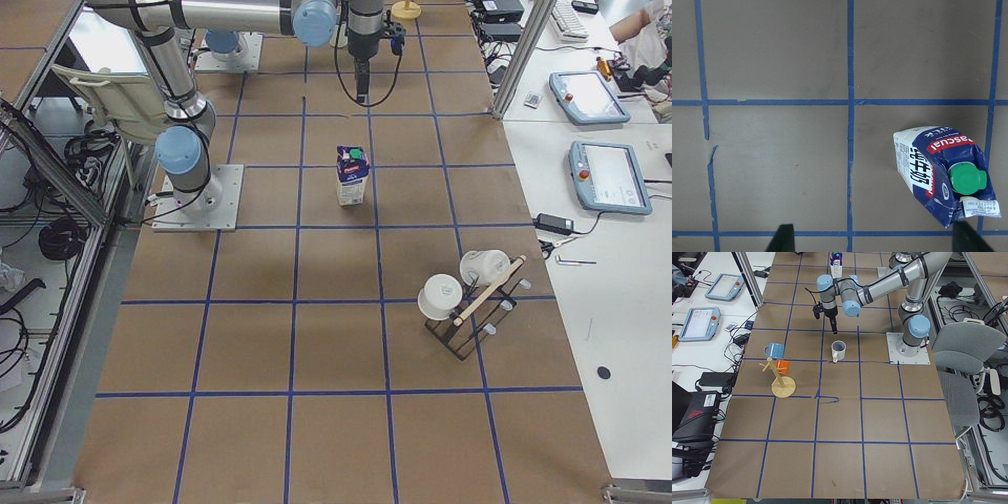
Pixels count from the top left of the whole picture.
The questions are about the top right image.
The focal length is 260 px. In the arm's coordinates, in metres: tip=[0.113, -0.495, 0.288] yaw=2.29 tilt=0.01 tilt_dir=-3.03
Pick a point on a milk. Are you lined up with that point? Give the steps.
Milk: pixel (943, 173)
Spot straight below the gripper: (858, 150)
Gap right in the picture ≈ 0.082 m
Gap up in the picture ≈ 0.005 m, after correcting for the viewing angle (in raw pixels, the point is below the landing spot)
Picture right, in the arm's axes = (cos(yaw), sin(yaw)) = (cos(2.29), sin(2.29)) = (-0.659, 0.752)
Picture up, in the arm's axes = (-sin(yaw), cos(yaw)) = (-0.752, -0.659)
Move = gap right × picture right + gap up × picture up = 0.082 × (-0.659, 0.752) + 0.005 × (-0.752, -0.659) = (-0.058, 0.058) m
New position = tip + move = (0.113, -0.495) + (-0.058, 0.058) = (0.055, -0.437) m
Length of the move = √((-0.058)² + 0.058²) = 0.082 m
Lined up (within 0.02 m)? 0.082 ≥ 0.02, so no
